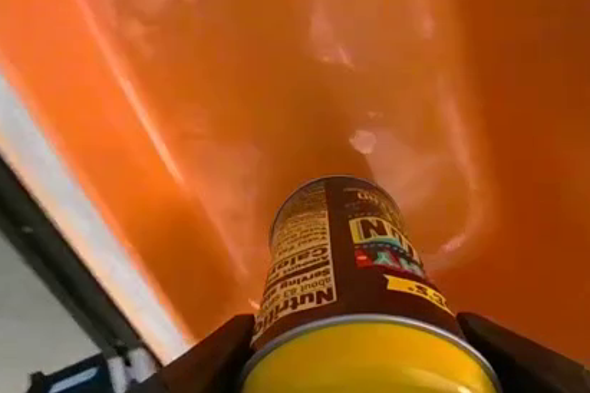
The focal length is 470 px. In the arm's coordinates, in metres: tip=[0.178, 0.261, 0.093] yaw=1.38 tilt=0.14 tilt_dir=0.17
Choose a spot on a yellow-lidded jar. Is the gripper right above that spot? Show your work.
Yellow-lidded jar: pixel (350, 304)
Going straight down, the gripper lands at: (360, 333)
Offset right in the image ≈ -0.006 m
Offset up in the image ≈ 0.023 m
Image right, in the arm's axes = (cos(yaw), sin(yaw)) = (cos(1.38), sin(1.38)) = (0.190, 0.982)
Image up, in the arm's axes = (-sin(yaw), cos(yaw)) = (-0.982, 0.190)
Move = offset right × image right + offset up × image up = -0.006 × (0.190, 0.982) + 0.023 × (-0.982, 0.190) = (-0.024, -0.002) m
New position = tip + move = (0.178, 0.261) + (-0.024, -0.002) = (0.154, 0.259) m
Distance to move = √((-0.024)² + (-0.002)²) = 0.024 m
Lined up (within 0.02 m)? 0.024 ≥ 0.02, so no
